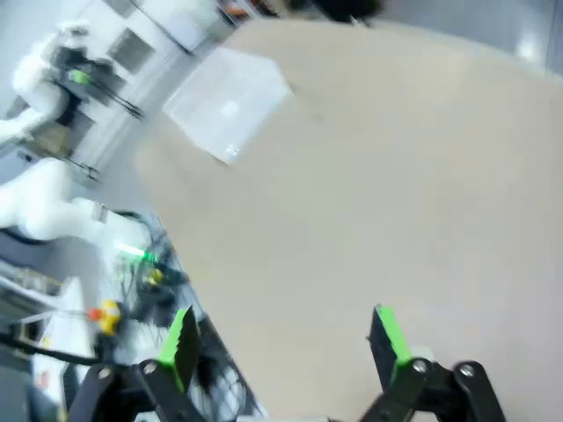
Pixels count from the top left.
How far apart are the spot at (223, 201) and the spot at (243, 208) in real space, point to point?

5.6 cm

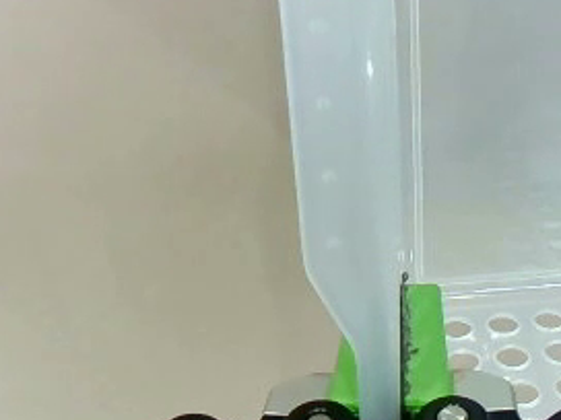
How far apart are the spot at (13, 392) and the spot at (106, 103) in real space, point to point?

13.2 cm

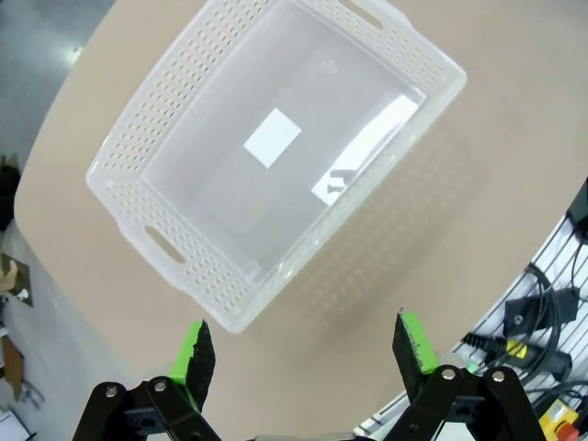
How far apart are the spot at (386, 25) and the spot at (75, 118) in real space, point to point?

38.2 cm

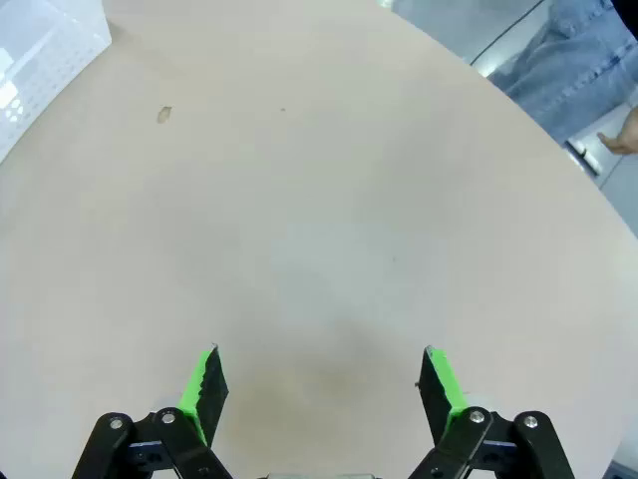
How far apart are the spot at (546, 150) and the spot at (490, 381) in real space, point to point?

23.7 cm

